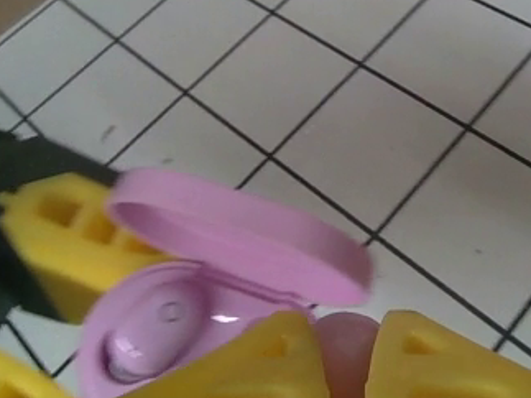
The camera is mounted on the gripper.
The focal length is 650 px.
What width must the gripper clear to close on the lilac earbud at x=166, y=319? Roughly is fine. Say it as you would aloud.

Fourteen millimetres

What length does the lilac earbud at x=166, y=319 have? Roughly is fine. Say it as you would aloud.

Twenty-six millimetres

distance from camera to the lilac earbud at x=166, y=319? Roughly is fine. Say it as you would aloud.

One hundred thirty-eight millimetres

